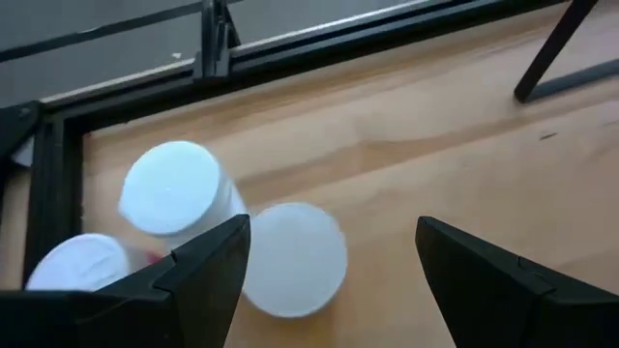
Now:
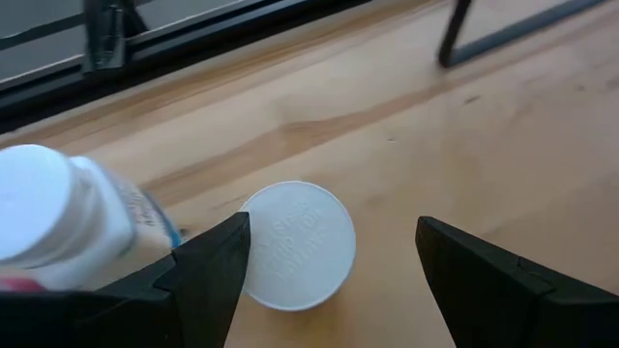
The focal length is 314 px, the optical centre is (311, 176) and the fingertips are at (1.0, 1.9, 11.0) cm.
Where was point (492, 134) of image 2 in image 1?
[567, 172]
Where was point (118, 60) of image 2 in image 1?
[223, 70]
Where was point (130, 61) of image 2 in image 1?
[231, 71]
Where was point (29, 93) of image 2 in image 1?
[147, 92]
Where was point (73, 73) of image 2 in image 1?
[185, 78]
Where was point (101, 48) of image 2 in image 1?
[212, 58]
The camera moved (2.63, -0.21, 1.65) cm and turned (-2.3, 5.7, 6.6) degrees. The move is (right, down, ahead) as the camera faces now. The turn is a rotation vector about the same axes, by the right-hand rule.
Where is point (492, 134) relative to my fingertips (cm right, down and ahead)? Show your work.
In image 1: (567, 172)
Lens distortion: small
Corrected for the turn = (567, 172) rotated by (2.3, -5.7, -6.6) degrees = (517, 134)
Disparity in x = 517 - 492 = 25 px
Pixels from centre = 517 - 311 = 206 px
Depth = (focal length * move right - pixels from centre * move ahead) / disparity = (314 * 2.63 - 206 * 1.65) / 25 = (825.82 - 339.9) / 25 = 485.92 / 25 = 19.4 cm
Right of the camera = (x - centre x) * depth / focal length = (492 - 311) * 19.4 / 314 = 11.2 cm
Down from the camera = (y - centre y) * depth / focal length = (134 - 176) * 19.4 / 314 = -2.6 cm
Offset = (right, down, depth) - fingertips = (11.2, -2.6, 19.4) - (1.0, 1.9, 11.0) = (10.2, -4.5, 8.4) cm
If I closed now, would that point be between the fingertips? no
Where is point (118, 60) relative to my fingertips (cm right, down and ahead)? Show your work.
In image 1: (223, 70)
Lens distortion: small
Corrected for the turn = (223, 70) rotated by (2.3, -5.7, -6.6) degrees = (174, 65)
Disparity in x = 174 - 118 = 56 px
Pixels from centre = 174 - 311 = -137 px
Depth = (focal length * move right - pixels from centre * move ahead) / disparity = (314 * 2.63 - (-137) * 1.65) / 56 = (825.82 - (-226.05)) / 56 = 1051.87 / 56 = 18.8 cm
Right of the camera ≈ -11.7 cm
Down from the camera ≈ -7.0 cm
Offset = (right, down, depth) - fingertips = (-11.7, -7.0, 18.8) - (1.0, 1.9, 11.0) = (-12.7, -8.9, 7.8) cm
If I closed now, would that point be between the fingertips? no
